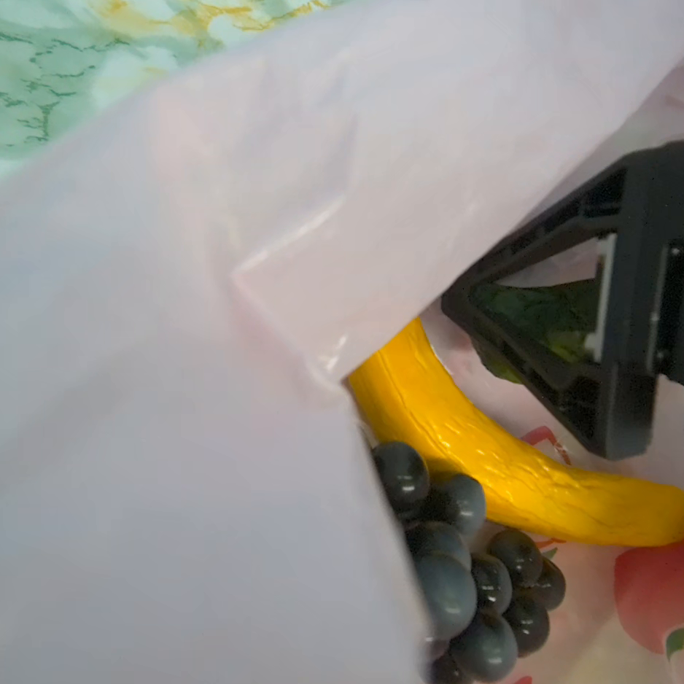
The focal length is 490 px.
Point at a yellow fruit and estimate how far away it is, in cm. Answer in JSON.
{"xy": [548, 499], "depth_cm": 16.8}
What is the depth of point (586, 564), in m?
0.180
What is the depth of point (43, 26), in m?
0.176
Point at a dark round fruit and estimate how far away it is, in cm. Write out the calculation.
Pixel: (486, 647)
Edge pixels: (466, 672), (508, 625)
Span in pixels = √((508 − 466)² + (672 − 625)²) = 63 px
Actual span ≈ 1.8 cm
Distance from the camera = focal length × actual span ÷ span in pixels = 490 × 1.8 ÷ 63 = 14.0 cm
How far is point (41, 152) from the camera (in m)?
0.165
